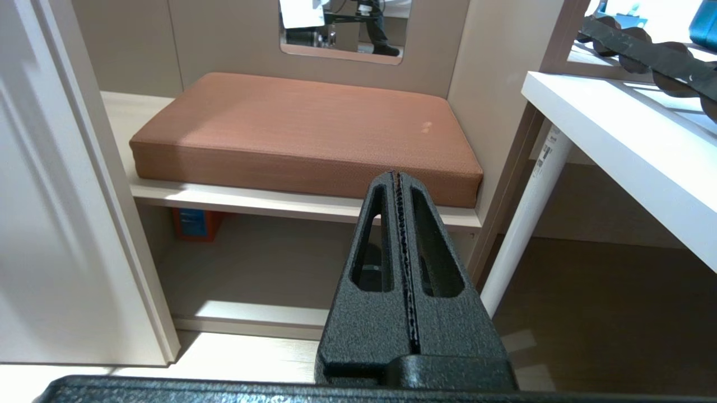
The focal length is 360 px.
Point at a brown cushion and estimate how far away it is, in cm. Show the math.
Position in the image: (257, 132)
Edges: (148, 122), (471, 152)
Size in pixels = √((471 - 148)² + (152 - 122)²) = 324 px
Physical size ≈ 65.6 cm
Distance = focal length · physical size / size in pixels = 360 · 65.6 / 324 = 72.9 cm
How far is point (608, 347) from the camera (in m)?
0.993
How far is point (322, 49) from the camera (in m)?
0.976
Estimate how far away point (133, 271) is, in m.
0.654
